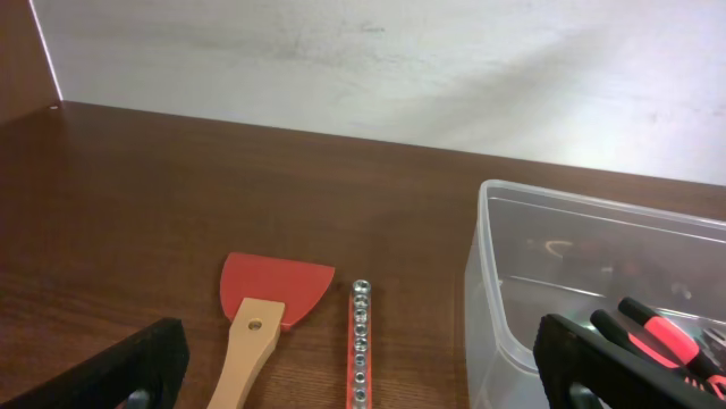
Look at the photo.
pixel x=616, y=165 camera range (centimeters): 61.7
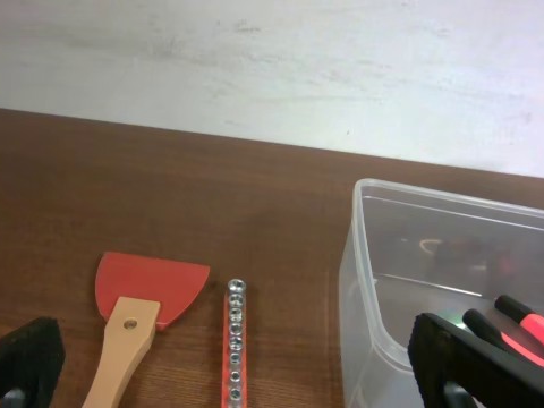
pixel x=305, y=104 camera range (centimeters): 59.4
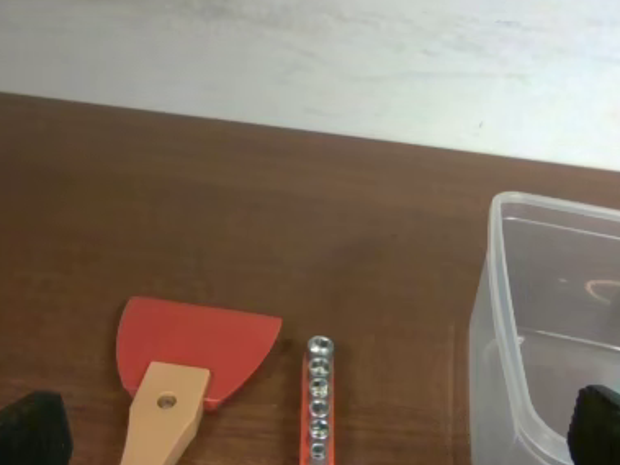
pixel x=593, y=112 camera range (centimeters): 58.0
